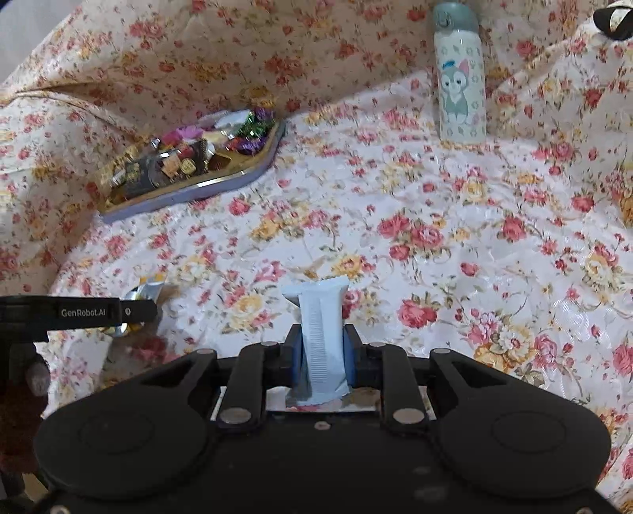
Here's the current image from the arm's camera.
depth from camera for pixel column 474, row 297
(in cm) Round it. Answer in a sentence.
Relative to the camera, pixel column 474, row 297 sits at a depth of 19 centimetres.
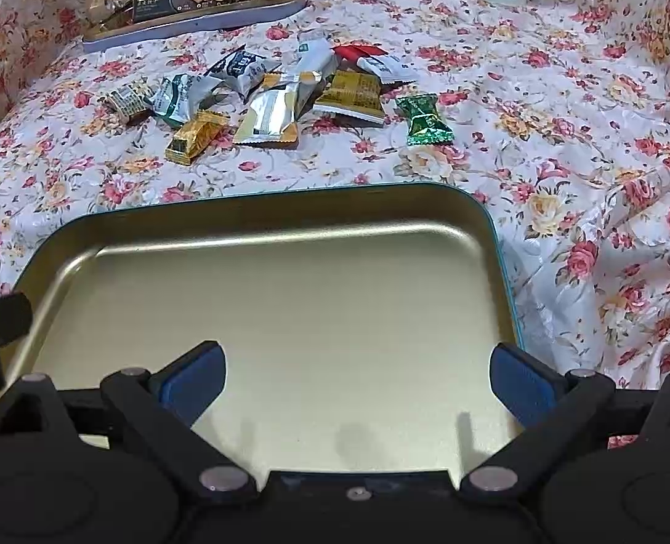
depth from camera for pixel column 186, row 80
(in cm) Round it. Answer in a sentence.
Relative to the camera, pixel column 186, row 80 sits at a depth of 35 centimetres.
